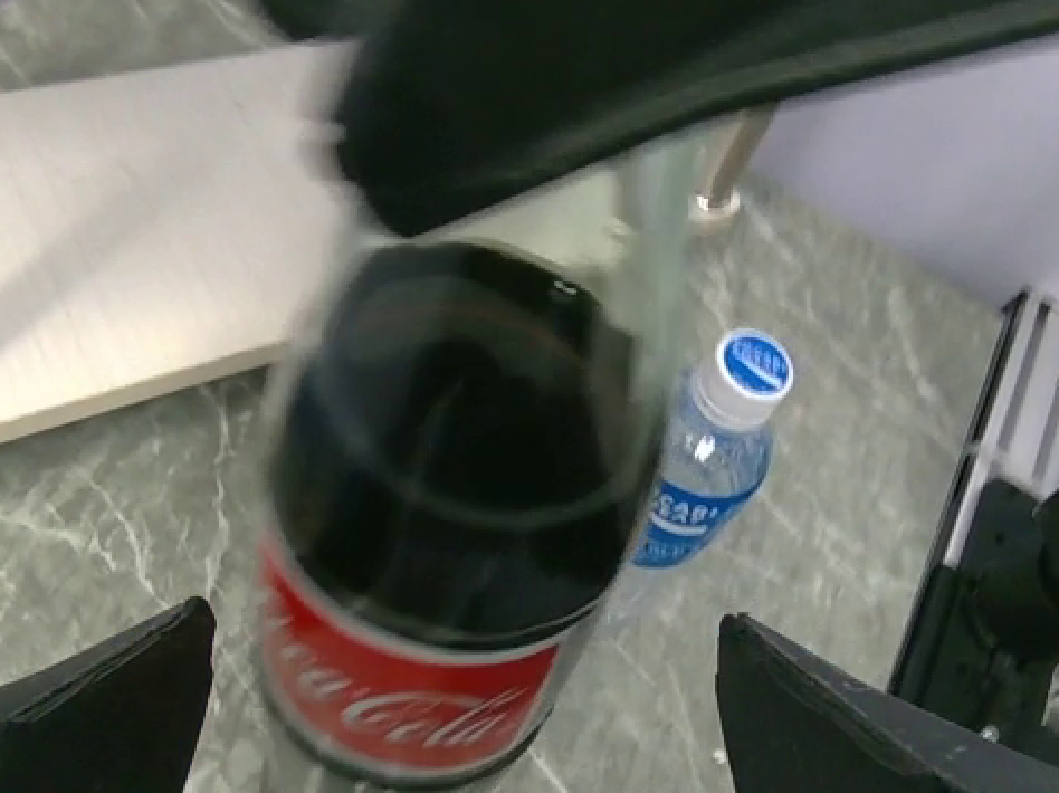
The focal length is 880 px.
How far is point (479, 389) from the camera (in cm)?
10.8
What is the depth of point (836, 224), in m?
0.660
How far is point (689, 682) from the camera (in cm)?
47.3
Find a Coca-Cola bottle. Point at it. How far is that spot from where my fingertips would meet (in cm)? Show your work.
Where the fingertips would meet: pixel (462, 630), depth ≈ 14.9 cm
Coca-Cola bottle: pixel (468, 414), depth ≈ 10.9 cm
Ahead = object depth - fingertip depth = 10.9 - 14.9 = -4.0 cm
Right of the fingertips ≈ 0.2 cm
Down from the fingertips ≈ -3.2 cm
Straight-line distance = sqrt(ahead^2 + right^2 + down^2) = sqrt((-4.0)^2 + 0.2^2 + (-3.2)^2) = 5.1 cm
